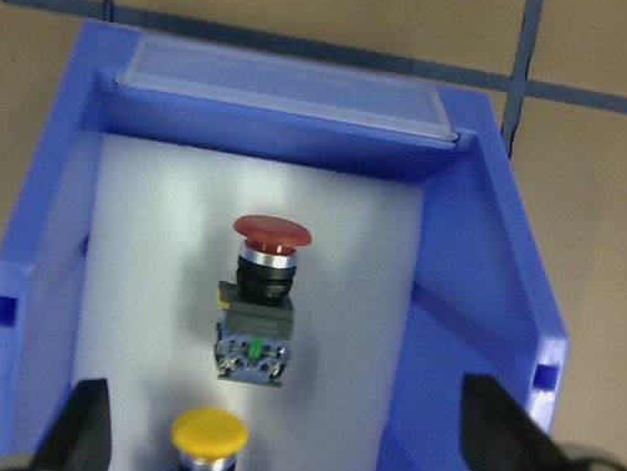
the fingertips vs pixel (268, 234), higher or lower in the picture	lower
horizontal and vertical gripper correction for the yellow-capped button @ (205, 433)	left by 0.029 meters and down by 0.080 meters
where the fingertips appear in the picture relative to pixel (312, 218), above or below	below
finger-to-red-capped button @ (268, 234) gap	0.115 meters
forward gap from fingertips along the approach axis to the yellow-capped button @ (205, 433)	0.116 meters
